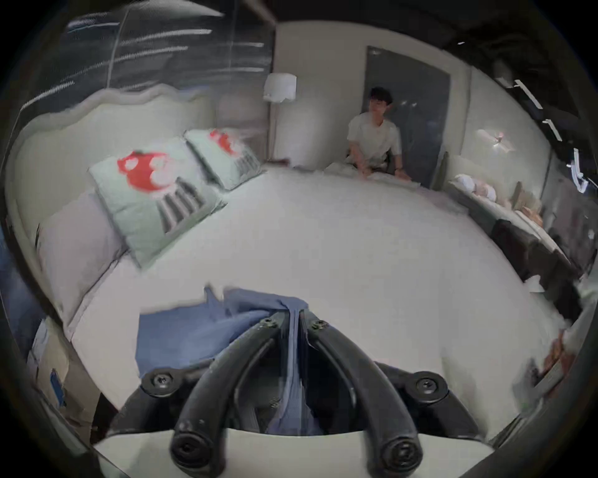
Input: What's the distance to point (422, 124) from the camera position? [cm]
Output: 190.5 cm
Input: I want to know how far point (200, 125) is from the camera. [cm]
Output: 97.8 cm
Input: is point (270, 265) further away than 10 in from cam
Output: Yes
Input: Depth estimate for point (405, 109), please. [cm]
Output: 185.4 cm
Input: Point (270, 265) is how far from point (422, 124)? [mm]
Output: 3066 mm
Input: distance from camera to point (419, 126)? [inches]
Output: 76.7 in
